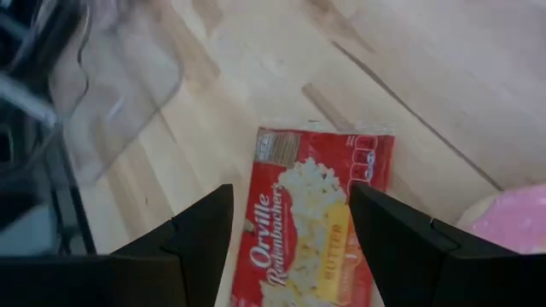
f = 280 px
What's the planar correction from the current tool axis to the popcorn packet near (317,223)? right: 2.1 cm, down: 5.6 cm
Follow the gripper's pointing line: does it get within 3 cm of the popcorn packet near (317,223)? nope
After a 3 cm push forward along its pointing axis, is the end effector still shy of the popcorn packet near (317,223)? yep
